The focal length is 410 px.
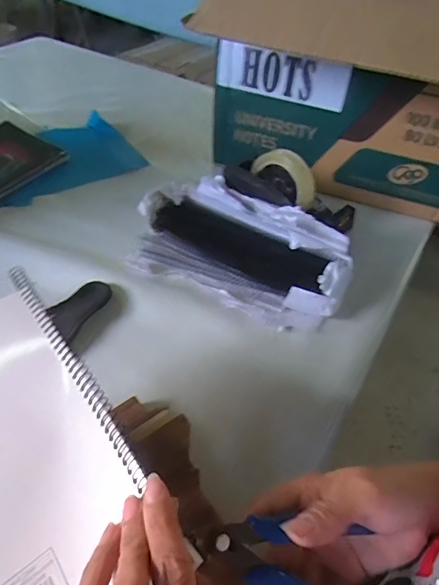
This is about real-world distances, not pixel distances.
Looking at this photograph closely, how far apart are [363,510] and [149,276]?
0.405m

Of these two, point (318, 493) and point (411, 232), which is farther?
point (411, 232)

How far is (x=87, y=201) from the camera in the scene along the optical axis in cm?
69.8

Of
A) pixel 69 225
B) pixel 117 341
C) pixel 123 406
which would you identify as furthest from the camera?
pixel 69 225

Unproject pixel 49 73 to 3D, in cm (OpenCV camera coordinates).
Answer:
(-51.7, -66.8, 126.1)

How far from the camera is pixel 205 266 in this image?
583 millimetres

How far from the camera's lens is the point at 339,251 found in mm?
524

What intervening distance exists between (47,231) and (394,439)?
115.8cm

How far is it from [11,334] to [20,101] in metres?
1.295

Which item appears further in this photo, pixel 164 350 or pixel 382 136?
pixel 382 136

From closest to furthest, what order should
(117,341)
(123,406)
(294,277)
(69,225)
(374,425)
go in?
1. (123,406)
2. (117,341)
3. (294,277)
4. (69,225)
5. (374,425)

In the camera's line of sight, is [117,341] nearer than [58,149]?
Yes

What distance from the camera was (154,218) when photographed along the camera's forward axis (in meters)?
0.635

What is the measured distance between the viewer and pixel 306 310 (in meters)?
0.529

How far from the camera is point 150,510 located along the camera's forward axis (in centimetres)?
20.7

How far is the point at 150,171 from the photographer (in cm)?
76.3

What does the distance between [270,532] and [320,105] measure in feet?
1.959

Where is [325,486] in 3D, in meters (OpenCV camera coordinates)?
(0.066, 0.120, 0.256)

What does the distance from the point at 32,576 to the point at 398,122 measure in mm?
664

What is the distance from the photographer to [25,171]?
708 mm

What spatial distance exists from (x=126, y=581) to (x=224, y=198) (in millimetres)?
477

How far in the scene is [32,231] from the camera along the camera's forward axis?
2.033 ft

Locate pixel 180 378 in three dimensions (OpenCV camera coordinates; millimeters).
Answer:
(-46, 101, 484)
